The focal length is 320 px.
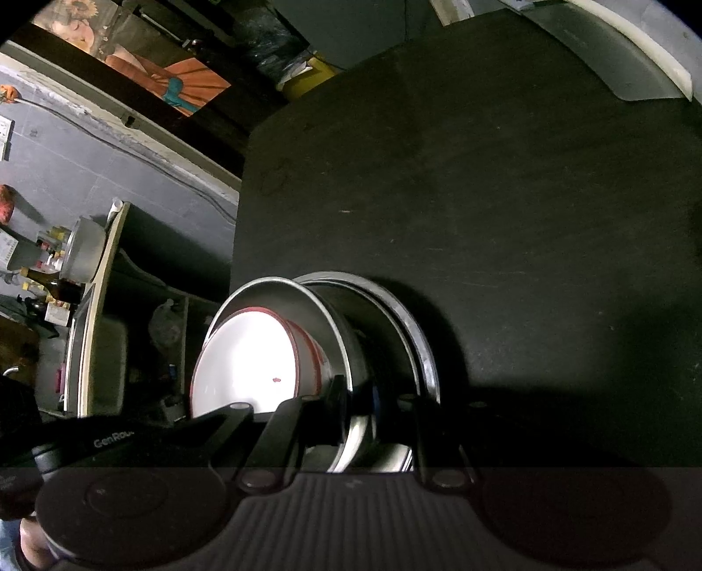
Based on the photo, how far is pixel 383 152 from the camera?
261mm

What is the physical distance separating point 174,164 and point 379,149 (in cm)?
69.6

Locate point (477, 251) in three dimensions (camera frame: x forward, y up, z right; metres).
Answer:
(0.195, 0.031, 0.077)

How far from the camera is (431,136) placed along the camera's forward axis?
23.9 cm

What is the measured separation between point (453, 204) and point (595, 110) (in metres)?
0.148

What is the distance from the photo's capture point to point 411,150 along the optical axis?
0.246 metres

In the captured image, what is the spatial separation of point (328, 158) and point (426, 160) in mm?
107

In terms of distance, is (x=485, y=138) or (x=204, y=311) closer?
(x=485, y=138)

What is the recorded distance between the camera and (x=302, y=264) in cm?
27.1

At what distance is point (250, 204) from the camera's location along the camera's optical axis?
1.136 ft

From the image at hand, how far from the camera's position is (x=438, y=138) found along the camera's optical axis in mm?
236

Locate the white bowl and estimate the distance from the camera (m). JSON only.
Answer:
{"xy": [246, 356], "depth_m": 0.151}

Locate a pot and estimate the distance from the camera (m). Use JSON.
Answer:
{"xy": [84, 255], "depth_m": 0.692}

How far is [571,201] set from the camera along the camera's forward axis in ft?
0.550

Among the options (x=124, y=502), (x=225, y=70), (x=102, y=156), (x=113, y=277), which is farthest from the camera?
(x=225, y=70)

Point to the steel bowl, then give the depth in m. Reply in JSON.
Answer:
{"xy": [320, 308], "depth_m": 0.147}

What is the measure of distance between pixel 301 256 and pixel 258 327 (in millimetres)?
134

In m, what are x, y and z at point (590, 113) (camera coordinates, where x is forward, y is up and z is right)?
(0.168, 0.143, 0.178)

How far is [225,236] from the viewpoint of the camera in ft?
3.329

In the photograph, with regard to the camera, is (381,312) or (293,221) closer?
(381,312)

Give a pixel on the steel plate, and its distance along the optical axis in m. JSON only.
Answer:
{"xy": [413, 330], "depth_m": 0.164}
